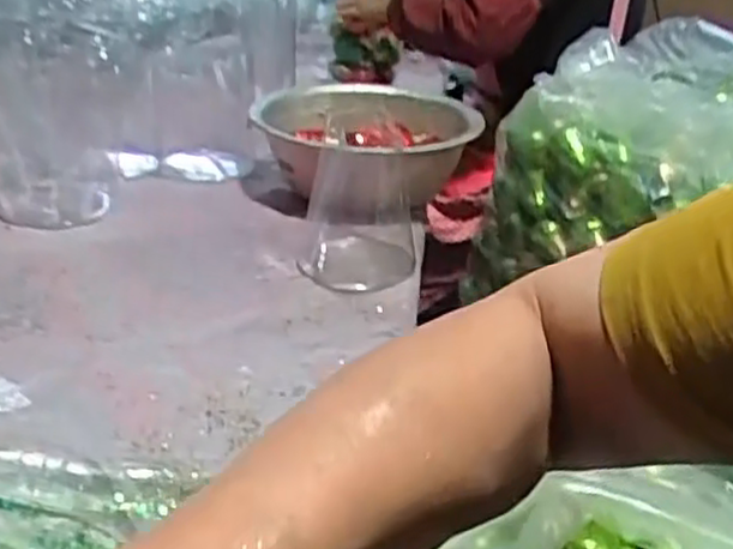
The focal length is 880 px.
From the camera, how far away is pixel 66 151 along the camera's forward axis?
47.80 inches

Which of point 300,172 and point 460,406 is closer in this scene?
point 460,406

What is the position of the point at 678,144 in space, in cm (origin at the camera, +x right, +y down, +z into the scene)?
(34.1, -14.2, 95.9)

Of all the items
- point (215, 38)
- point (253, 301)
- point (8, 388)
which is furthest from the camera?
point (215, 38)

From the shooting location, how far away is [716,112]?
0.94m

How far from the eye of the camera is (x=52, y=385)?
689 millimetres

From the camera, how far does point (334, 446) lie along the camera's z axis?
25.7 cm

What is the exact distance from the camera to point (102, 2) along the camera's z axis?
63.22 inches

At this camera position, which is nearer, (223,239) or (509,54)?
(223,239)

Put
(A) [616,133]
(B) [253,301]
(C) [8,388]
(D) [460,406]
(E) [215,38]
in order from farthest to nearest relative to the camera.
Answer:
1. (E) [215,38]
2. (A) [616,133]
3. (B) [253,301]
4. (C) [8,388]
5. (D) [460,406]

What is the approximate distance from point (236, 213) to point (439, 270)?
0.54 m

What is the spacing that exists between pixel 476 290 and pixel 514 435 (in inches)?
35.56

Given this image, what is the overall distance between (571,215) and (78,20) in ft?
3.31

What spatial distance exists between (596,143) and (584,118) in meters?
0.04

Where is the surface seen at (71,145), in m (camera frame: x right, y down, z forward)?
(-0.407, -0.178, 1.222)

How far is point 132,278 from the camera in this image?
0.90m

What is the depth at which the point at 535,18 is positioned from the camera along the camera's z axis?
1442mm

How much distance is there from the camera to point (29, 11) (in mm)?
1744

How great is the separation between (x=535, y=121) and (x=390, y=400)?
0.90 meters

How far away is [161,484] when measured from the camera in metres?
0.60

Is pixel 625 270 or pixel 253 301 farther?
pixel 253 301

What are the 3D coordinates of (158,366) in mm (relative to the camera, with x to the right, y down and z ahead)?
(-176, 78, 752)

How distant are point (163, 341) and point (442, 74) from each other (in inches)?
48.34
